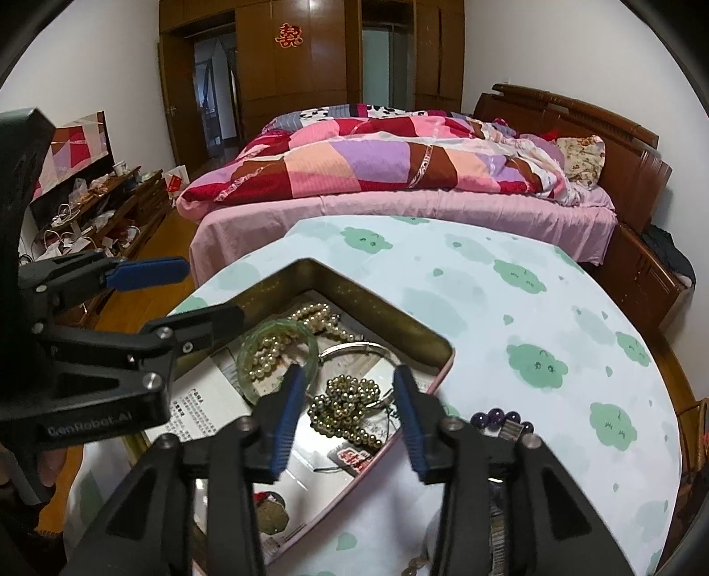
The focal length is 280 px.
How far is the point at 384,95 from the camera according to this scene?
125.22 inches

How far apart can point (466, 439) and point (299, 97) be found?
10.942ft

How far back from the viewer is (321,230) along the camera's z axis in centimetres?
34.1

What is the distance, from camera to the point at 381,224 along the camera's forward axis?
0.356 m

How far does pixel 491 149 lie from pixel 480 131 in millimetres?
321

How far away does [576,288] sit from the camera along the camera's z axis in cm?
26.3

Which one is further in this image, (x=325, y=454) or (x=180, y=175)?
(x=180, y=175)

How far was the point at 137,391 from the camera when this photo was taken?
0.059m

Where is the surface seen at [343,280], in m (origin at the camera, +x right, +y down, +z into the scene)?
(-0.008, -0.006, 0.217)

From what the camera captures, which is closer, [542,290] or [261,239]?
[542,290]

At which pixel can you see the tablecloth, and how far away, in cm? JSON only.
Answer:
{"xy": [510, 289], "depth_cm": 26.6}

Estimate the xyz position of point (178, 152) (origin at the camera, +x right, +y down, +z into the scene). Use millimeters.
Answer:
(-2069, -1662, 2477)

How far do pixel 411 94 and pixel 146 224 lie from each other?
9.857ft

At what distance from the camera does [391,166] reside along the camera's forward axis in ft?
2.650

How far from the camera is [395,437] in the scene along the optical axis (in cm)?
12.3

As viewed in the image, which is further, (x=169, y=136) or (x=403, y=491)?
(x=169, y=136)

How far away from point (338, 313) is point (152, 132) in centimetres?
315.2

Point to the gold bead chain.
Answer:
[350, 407]

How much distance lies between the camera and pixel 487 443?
7.0cm
